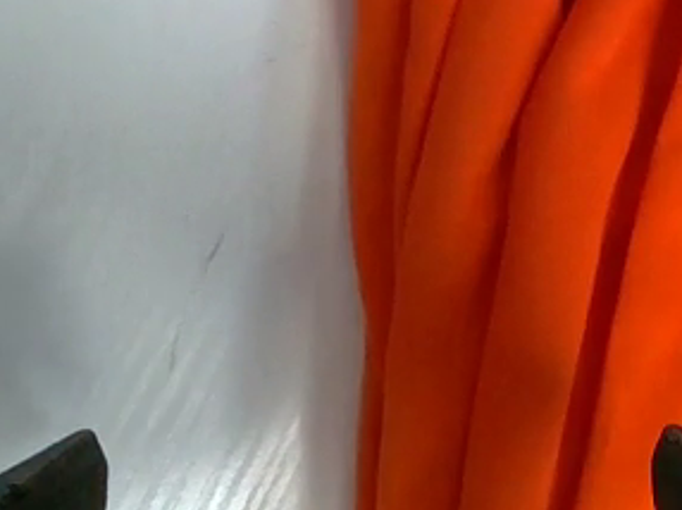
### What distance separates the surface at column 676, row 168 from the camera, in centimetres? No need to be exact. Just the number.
16

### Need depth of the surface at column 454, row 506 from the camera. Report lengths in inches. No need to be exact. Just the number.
6

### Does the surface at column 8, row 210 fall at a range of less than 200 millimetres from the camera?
yes

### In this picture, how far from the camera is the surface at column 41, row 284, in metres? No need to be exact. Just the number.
0.15

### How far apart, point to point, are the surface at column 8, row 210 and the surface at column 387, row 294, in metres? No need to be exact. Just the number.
0.07

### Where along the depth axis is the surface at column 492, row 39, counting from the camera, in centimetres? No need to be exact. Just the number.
16

